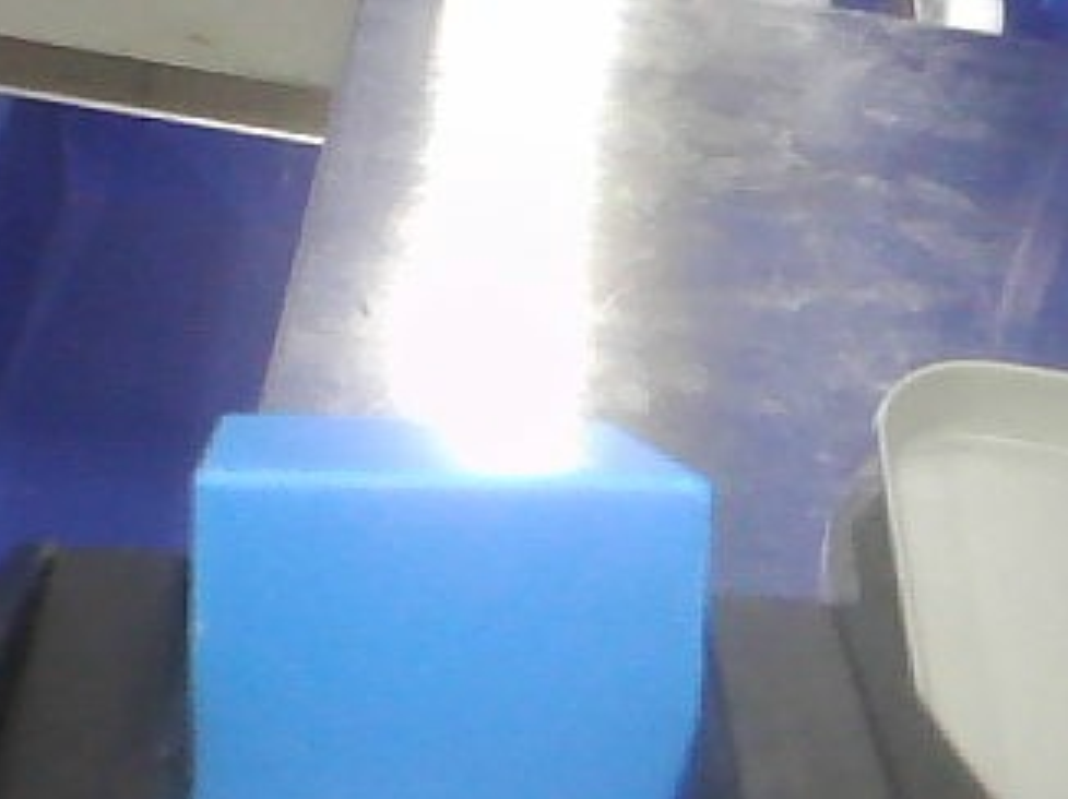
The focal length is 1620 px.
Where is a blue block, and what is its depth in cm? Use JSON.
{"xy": [440, 646], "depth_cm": 10.1}
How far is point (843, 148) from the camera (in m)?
0.50
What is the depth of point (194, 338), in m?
1.13
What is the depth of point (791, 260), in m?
0.45
